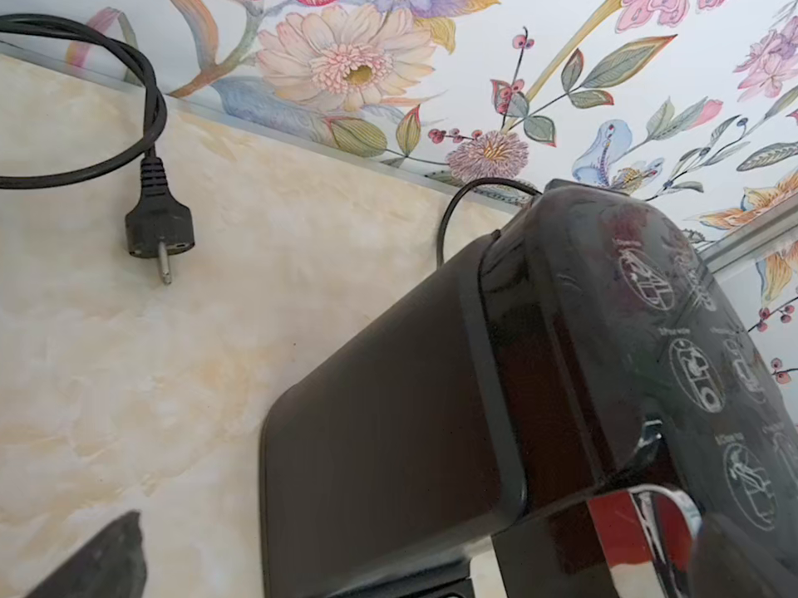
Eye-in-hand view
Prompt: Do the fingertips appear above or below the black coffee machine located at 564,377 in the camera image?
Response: Below.

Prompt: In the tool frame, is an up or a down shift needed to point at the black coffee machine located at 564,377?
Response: down

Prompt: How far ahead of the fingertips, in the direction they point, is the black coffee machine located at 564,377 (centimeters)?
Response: 7.1

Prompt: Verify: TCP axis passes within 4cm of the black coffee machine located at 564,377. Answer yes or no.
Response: No.

